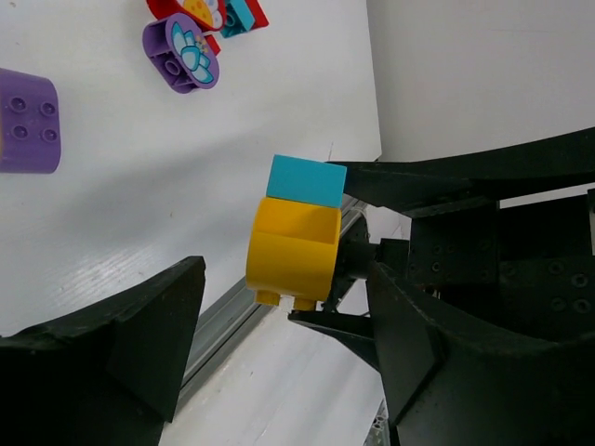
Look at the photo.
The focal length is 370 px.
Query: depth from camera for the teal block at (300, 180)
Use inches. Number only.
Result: 6.0
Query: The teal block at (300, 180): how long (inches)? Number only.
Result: 1.2
